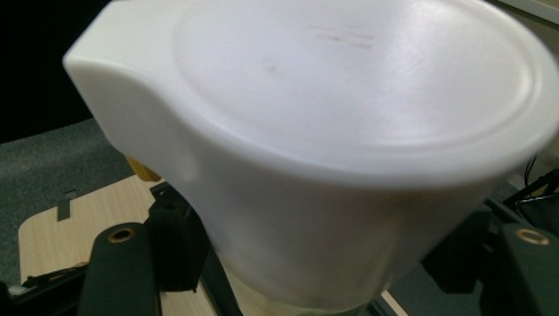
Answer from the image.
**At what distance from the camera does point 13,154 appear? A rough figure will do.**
1392 millimetres

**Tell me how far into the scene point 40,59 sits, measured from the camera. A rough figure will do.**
1090 millimetres

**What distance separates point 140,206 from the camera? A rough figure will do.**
523 millimetres

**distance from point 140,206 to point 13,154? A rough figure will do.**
1362 millimetres

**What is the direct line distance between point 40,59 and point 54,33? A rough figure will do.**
122 millimetres

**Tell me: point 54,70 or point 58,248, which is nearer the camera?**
point 58,248

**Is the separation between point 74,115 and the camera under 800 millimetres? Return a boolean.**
false

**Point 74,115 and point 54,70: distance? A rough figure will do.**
250 millimetres

